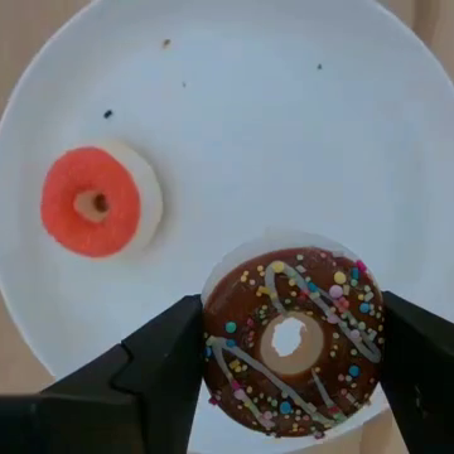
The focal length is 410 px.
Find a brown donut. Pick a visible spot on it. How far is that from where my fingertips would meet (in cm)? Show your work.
Where the fingertips would meet: pixel (283, 302), depth ≈ 11.0 cm
Brown donut: pixel (280, 285), depth ≈ 8.7 cm
Forward = object depth − fingertip depth = 8.7 − 11.0 = -2.3 cm
Right of the fingertips ≈ -0.3 cm
Down from the fingertips ≈ -0.7 cm
Distance = √(forward² + right² + down²) = √((-2.3)² + (-0.3)² + (-0.7)²) = 2.4 cm
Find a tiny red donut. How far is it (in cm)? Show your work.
Position in the image: (86, 172)
Edge pixels: (52, 165), (129, 242)
Size in pixels = √((129 − 52)² + (242 − 165)²) = 109 px
Physical size ≈ 4.2 cm
Distance = focal length × physical size ÷ size in pixels = 410 × 4.2 ÷ 109 = 15.8 cm
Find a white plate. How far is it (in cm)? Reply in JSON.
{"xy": [290, 114], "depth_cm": 16.9}
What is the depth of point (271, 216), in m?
0.176
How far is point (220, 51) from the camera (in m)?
0.166
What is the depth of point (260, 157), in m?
0.173
